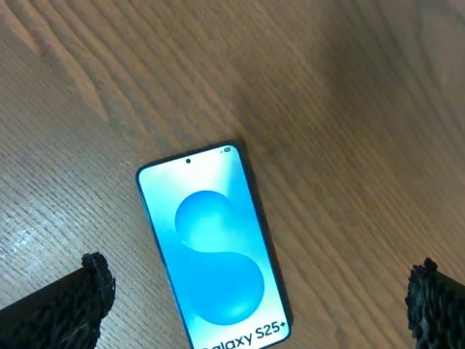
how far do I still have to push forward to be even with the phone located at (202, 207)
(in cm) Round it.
About 12 centimeters.
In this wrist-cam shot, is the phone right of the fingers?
Nope.
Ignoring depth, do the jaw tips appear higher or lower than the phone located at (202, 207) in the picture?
Lower.
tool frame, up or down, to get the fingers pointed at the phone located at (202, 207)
Down.
